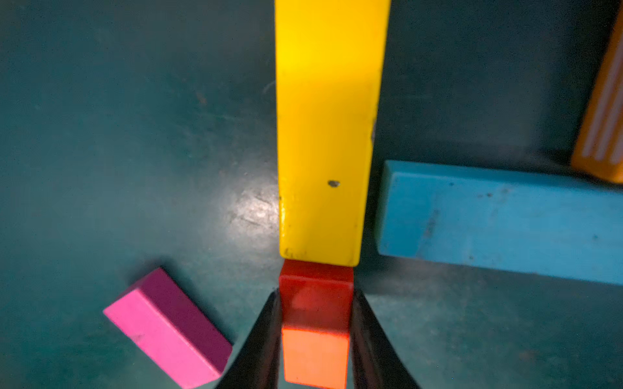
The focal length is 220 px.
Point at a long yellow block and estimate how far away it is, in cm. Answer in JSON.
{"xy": [329, 34], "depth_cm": 6.2}
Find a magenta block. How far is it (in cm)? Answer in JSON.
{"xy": [154, 313], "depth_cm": 10.2}
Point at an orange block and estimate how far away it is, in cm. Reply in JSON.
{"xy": [316, 288], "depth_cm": 8.6}
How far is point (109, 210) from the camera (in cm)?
10.5
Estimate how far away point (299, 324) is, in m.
0.091
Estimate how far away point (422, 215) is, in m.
0.074
